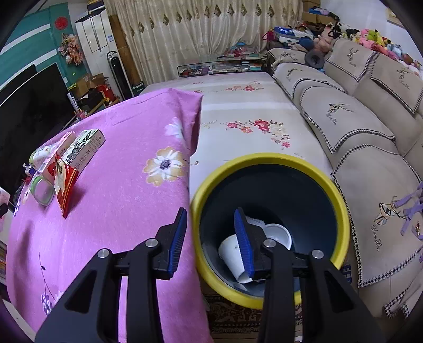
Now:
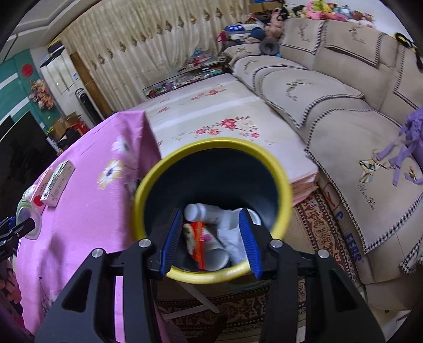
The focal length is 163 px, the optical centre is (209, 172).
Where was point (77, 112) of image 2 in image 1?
[104, 73]
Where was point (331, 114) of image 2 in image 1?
[366, 149]
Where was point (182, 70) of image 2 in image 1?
[221, 57]
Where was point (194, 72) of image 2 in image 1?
[234, 62]
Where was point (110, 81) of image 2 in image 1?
[145, 50]
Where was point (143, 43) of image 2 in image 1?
[188, 21]
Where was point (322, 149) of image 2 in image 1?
[348, 180]
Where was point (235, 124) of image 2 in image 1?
[268, 127]
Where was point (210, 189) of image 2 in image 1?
[258, 201]
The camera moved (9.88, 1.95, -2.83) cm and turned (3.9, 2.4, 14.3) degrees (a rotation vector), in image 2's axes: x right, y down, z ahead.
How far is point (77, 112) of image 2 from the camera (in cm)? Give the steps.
In image 1: (104, 73)
Lens distortion: too large to triangulate
Estimated depth ~ 169.2 cm
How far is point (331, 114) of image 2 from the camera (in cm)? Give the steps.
In image 1: (366, 149)
Lens distortion: too large to triangulate
Estimated depth ~ 53.4 cm
